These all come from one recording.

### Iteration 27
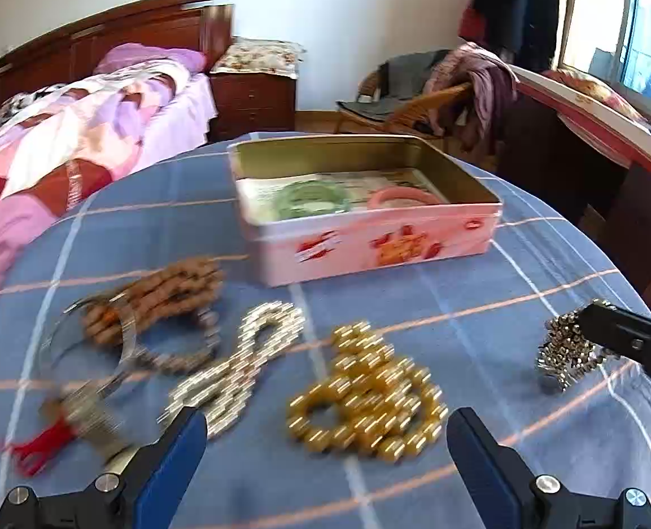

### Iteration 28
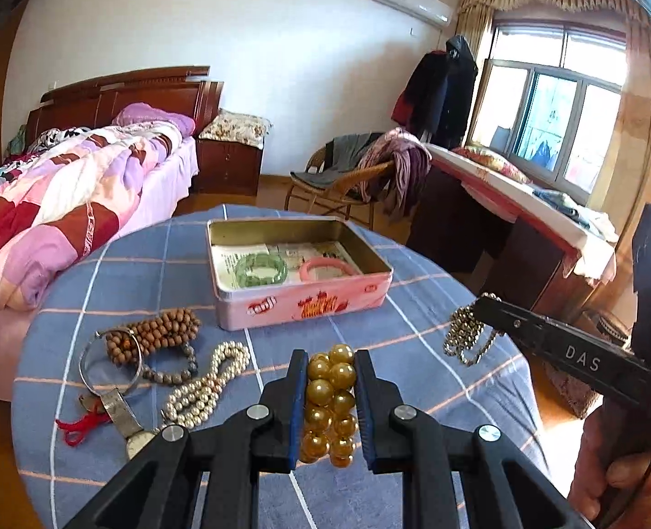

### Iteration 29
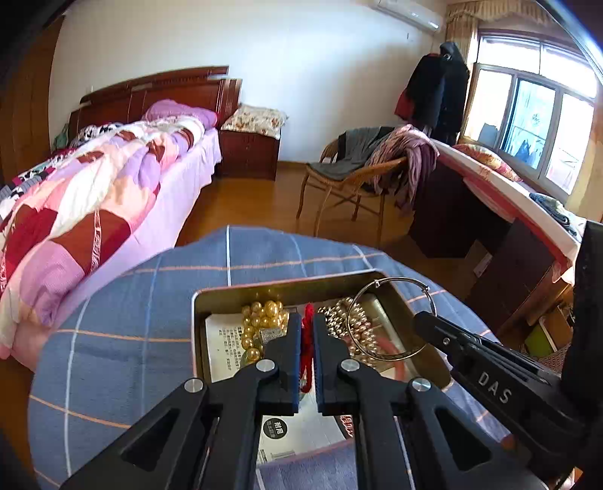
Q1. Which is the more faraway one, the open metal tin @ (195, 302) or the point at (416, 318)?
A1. the open metal tin @ (195, 302)

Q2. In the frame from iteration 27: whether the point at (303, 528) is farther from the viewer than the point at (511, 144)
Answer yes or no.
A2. no

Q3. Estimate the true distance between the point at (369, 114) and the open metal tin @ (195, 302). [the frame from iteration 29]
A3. ~98.8 in

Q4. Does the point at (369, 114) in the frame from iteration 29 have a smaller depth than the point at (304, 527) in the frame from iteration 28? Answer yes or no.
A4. no

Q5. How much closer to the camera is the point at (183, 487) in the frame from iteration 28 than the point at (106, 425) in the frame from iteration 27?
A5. 2.8 in

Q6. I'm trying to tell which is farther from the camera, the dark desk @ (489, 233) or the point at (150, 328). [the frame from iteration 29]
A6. the dark desk @ (489, 233)

